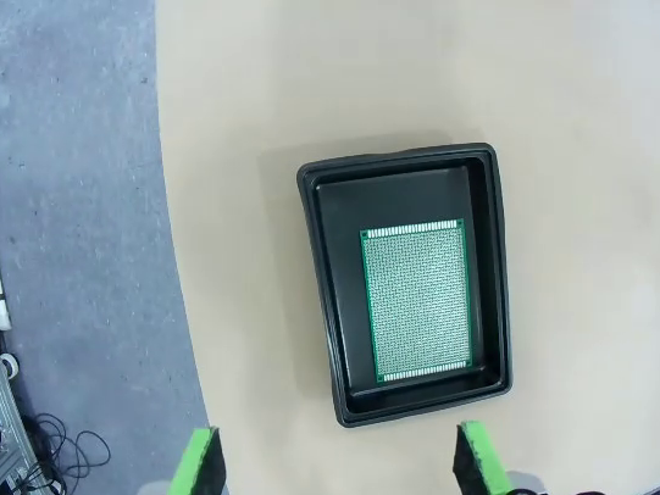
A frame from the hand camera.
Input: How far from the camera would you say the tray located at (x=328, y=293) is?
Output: 11.5 in
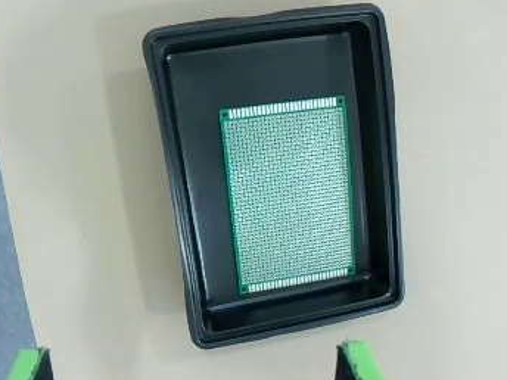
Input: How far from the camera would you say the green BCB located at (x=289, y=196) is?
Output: 12.9 in
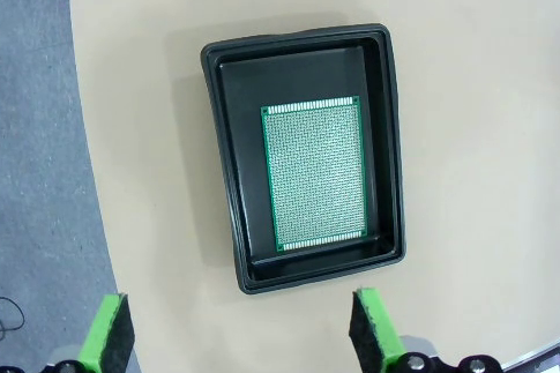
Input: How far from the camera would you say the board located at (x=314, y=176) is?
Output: 12.9 in
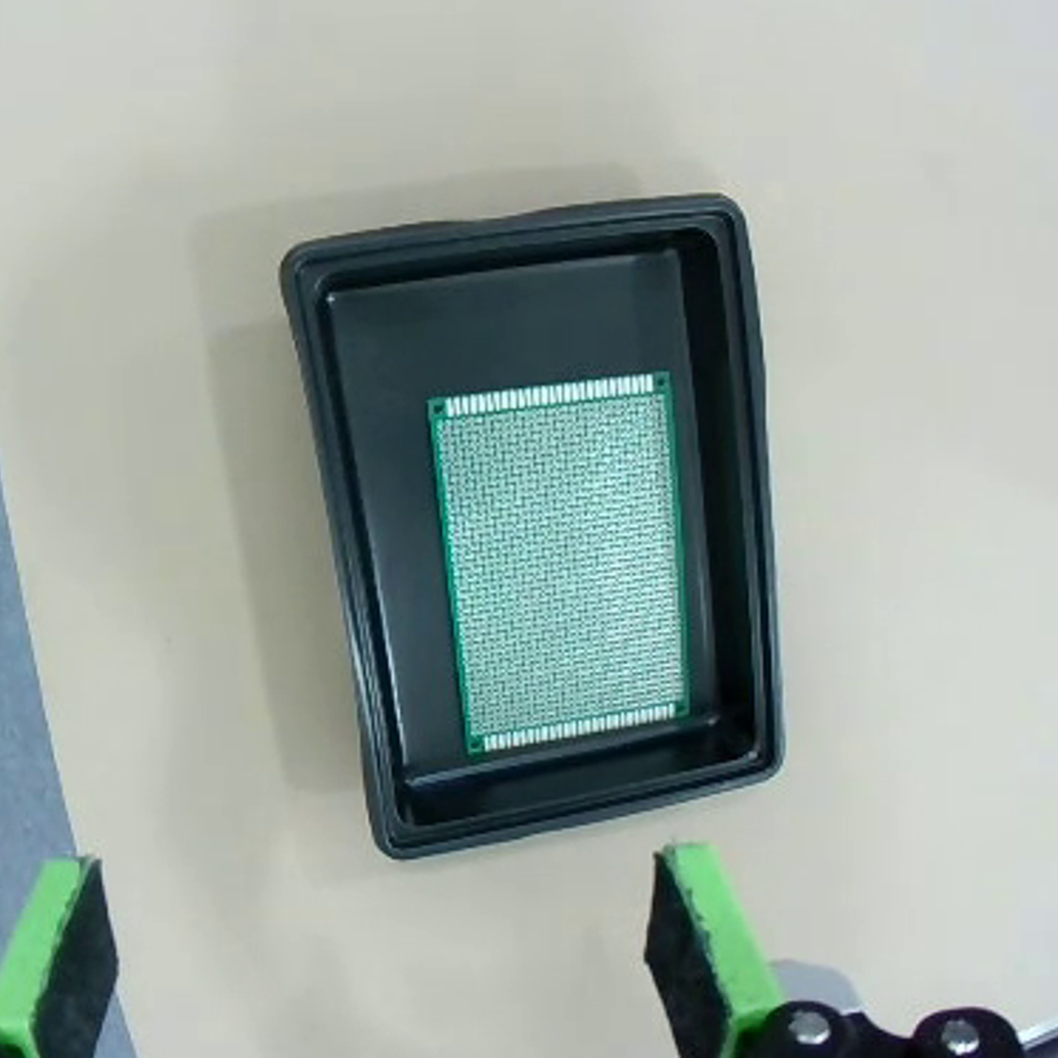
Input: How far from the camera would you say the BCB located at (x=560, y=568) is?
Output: 12.9 in
